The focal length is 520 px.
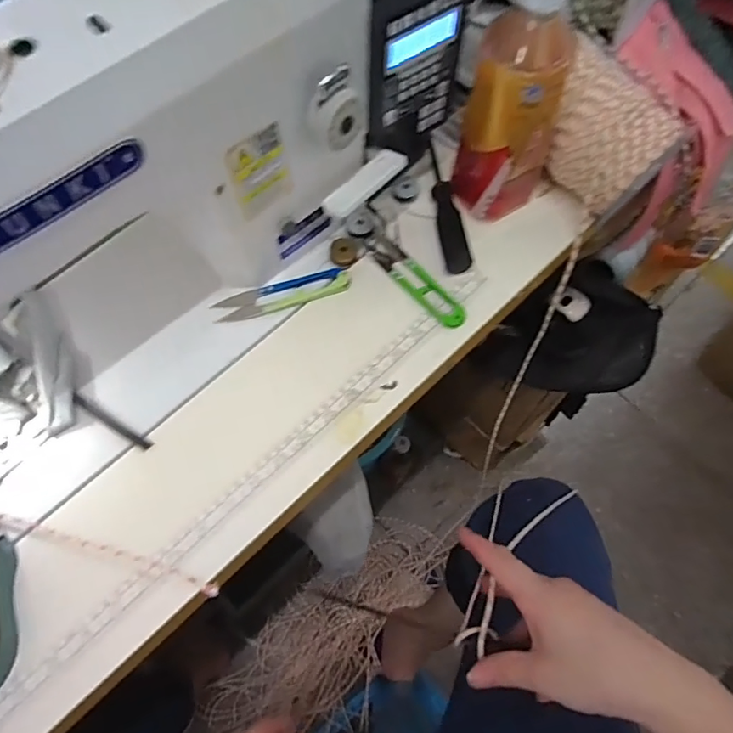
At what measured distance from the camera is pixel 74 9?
0.268 meters

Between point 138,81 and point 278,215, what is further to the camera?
point 278,215

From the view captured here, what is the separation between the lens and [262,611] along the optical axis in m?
1.003

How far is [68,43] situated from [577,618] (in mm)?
440

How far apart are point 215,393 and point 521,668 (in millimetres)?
312

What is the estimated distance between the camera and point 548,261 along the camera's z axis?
0.474 m

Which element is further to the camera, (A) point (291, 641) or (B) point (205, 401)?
(A) point (291, 641)

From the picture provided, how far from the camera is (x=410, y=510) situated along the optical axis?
1101 millimetres

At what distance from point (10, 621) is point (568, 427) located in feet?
3.525

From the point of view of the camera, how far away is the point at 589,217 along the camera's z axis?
0.474 metres

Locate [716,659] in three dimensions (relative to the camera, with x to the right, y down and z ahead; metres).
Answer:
(0.688, 0.579, 0.996)

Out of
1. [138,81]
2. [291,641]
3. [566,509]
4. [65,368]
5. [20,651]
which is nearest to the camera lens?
[138,81]

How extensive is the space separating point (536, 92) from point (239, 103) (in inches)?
7.99

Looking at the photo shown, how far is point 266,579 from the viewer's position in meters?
1.015

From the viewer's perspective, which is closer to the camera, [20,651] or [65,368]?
[20,651]

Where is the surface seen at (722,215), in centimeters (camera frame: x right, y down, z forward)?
(44.5, -18.6, 68.8)

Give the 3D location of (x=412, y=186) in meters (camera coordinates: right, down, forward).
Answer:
(0.042, -0.164, 0.501)

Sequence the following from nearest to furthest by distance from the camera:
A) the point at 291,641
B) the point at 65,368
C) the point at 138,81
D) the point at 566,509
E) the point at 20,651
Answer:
the point at 138,81
the point at 20,651
the point at 65,368
the point at 566,509
the point at 291,641

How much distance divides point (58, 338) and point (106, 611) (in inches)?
8.86

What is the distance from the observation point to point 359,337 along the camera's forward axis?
1.516ft

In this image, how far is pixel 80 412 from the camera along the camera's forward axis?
40.4cm

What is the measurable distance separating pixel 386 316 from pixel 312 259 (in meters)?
0.085

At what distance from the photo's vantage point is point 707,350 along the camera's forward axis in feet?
4.191
